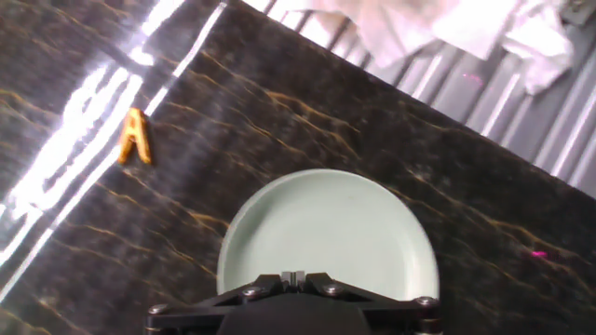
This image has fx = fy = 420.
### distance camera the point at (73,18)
Estimated at 45.3 centimeters.

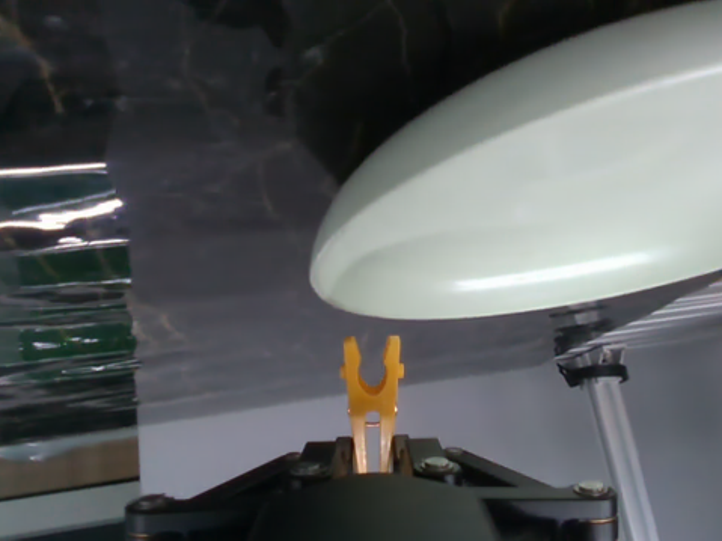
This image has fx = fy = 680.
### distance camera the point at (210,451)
Estimated at 84.8 centimeters.

